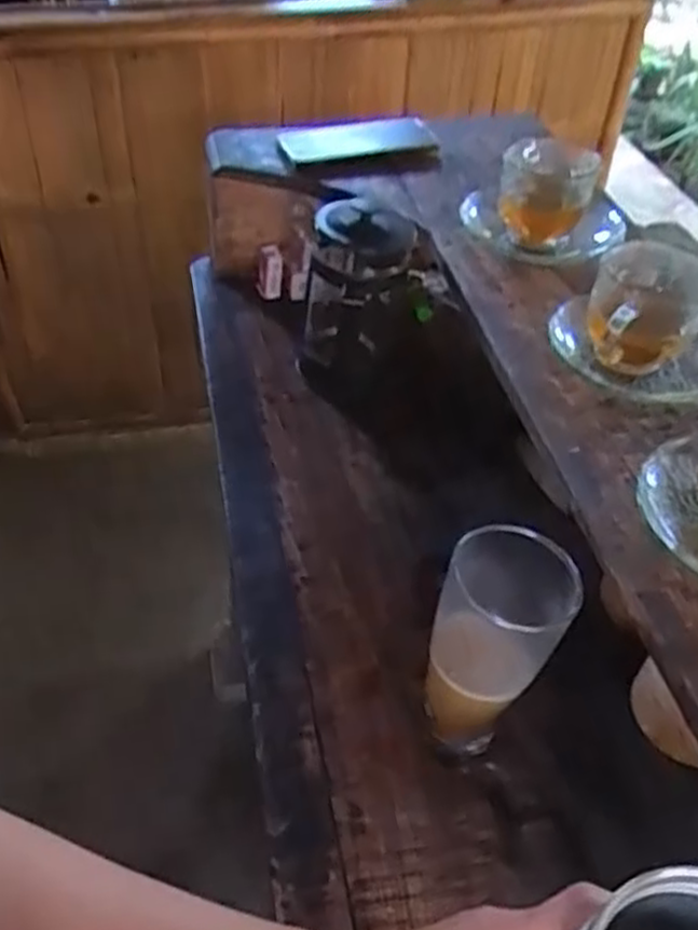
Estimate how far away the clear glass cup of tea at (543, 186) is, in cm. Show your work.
Opposite edges: (540, 137), (540, 249)
True size ~ 9.8 cm
Apparent size = 249 - 137 = 112 px
Focal length ~ 800 px
Depth = focal length * true size / apparent size = 800 * 9.8 / 112 = 70.0 cm
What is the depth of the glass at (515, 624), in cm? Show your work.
Opposite edges: (559, 545), (434, 737)
True size ~ 13.9 cm
Apparent size = sqrt((559 - 434)**2 + (737 - 545)**2) = 229 px
Depth = focal length * true size / apparent size = 800 * 13.9 / 229 = 48.6 cm
